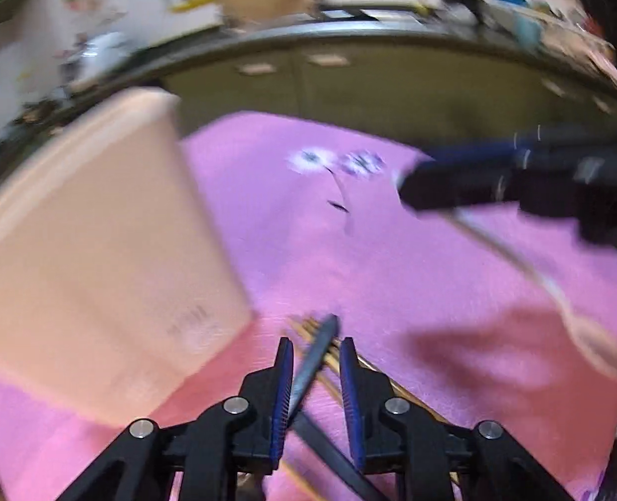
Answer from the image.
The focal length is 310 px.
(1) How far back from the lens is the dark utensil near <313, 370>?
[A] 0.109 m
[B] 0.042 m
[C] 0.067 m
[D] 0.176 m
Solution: D
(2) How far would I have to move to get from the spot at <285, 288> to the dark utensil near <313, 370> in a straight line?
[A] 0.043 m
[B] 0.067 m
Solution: B
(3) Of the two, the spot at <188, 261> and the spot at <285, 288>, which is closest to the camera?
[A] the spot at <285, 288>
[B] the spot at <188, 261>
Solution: B
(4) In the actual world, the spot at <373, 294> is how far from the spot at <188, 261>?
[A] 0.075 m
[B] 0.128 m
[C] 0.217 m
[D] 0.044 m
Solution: B
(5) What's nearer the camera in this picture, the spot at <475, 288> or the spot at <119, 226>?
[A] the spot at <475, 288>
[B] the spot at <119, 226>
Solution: B
